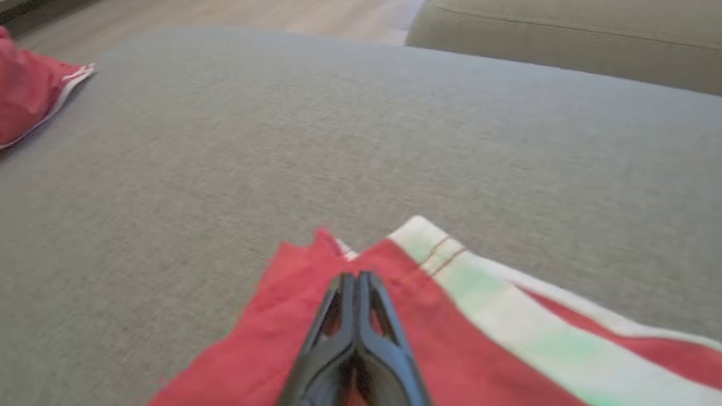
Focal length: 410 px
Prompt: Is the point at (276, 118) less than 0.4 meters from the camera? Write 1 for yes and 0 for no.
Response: 1

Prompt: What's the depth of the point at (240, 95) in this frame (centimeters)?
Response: Around 28.1 centimeters.

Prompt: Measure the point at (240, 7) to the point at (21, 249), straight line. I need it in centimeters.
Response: 150.5 centimeters or so.

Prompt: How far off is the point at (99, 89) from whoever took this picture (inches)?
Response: It's 12.7 inches away.

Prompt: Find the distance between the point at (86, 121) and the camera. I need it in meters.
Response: 0.283 meters, roughly.

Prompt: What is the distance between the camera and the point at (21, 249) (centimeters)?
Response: About 19.7 centimeters.

